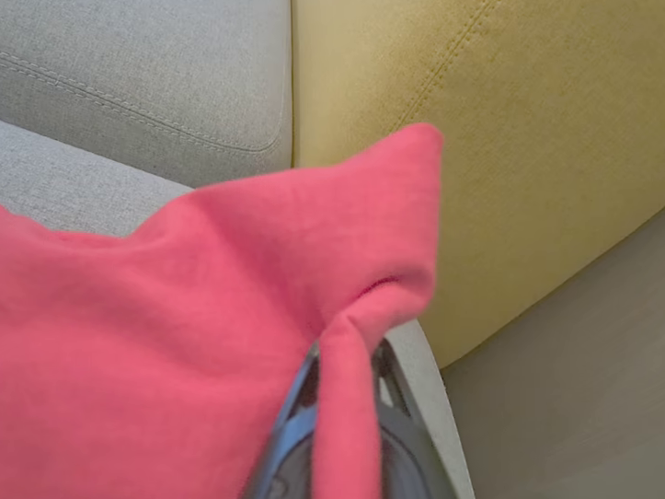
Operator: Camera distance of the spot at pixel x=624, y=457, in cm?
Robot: 39.6
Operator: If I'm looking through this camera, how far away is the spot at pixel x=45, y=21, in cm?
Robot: 38.6
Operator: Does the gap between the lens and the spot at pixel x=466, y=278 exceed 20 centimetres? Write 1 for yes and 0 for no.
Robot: 1
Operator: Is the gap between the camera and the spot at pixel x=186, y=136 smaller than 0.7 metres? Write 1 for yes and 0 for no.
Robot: 1
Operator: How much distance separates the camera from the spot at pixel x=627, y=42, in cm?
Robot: 33.2
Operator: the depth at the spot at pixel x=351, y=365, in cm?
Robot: 7.8
